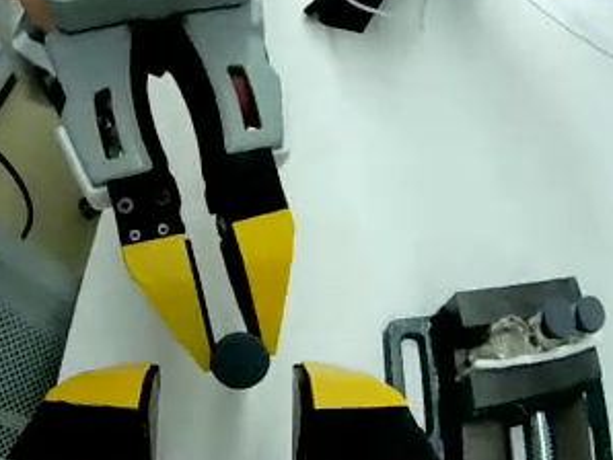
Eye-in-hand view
The depth of the stopper located at column 241, row 360 is 13.0 cm.
Relative to the camera, the surface at column 235, row 42 sits at a depth of 14.8 cm.
The distance from the camera to the surface at column 513, row 259 is 26.8 cm.
